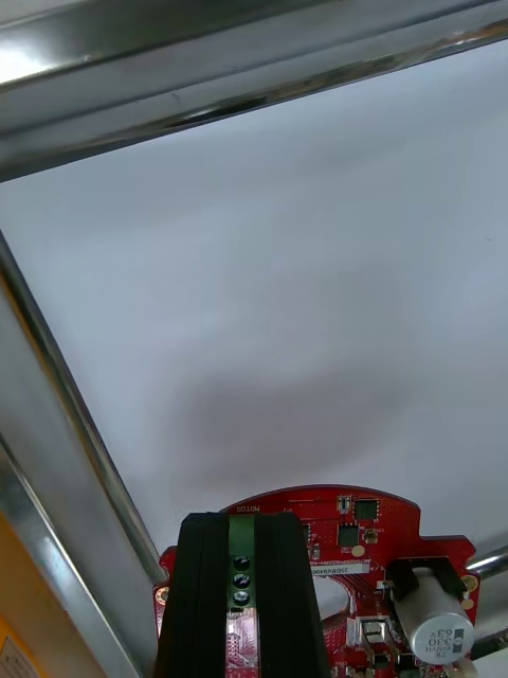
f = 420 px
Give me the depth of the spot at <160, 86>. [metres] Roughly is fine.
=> 0.11m
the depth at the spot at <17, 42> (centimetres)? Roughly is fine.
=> 9cm
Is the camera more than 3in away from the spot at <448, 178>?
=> Yes
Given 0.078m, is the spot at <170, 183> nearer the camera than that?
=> No
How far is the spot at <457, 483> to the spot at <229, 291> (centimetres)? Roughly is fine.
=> 14cm
